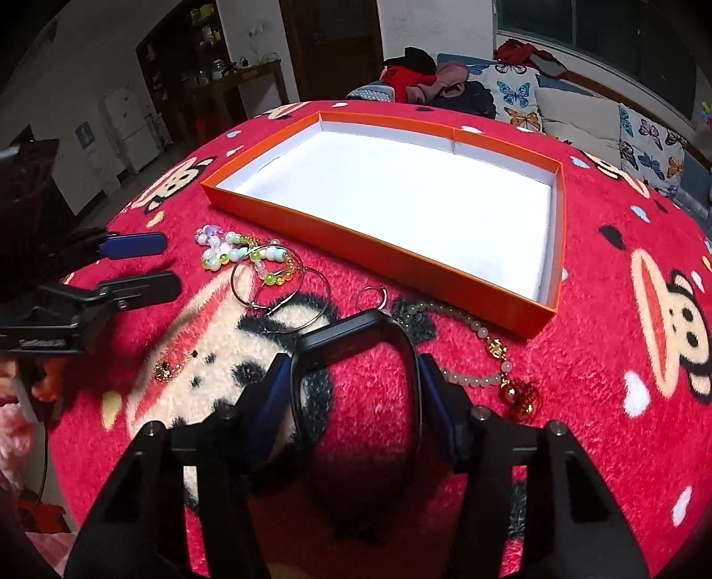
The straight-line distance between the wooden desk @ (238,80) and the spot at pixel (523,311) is 245.6 cm.
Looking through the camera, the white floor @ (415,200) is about 20.5 cm away.
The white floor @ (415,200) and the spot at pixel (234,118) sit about 310.7 cm from each other.
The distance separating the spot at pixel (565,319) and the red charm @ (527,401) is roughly 6.8 cm.
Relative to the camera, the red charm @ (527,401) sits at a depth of 10.3 cm.
